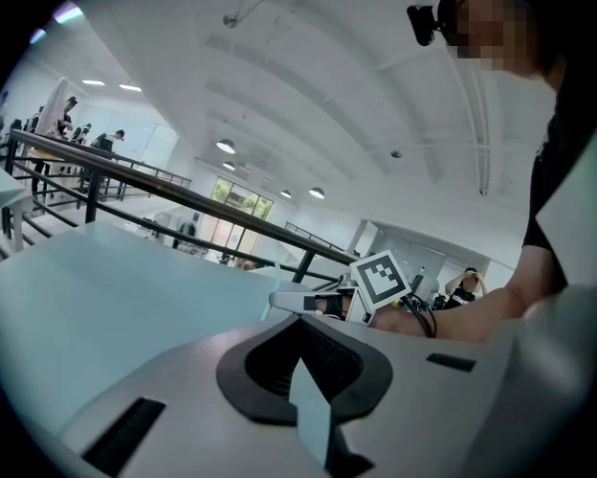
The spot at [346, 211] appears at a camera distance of 210.6 in.
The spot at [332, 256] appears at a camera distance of 44.4 in.
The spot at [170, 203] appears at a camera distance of 196.4 in.
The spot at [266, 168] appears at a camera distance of 253.2 in.
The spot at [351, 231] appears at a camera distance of 201.2 in.
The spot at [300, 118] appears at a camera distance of 128.2 in.
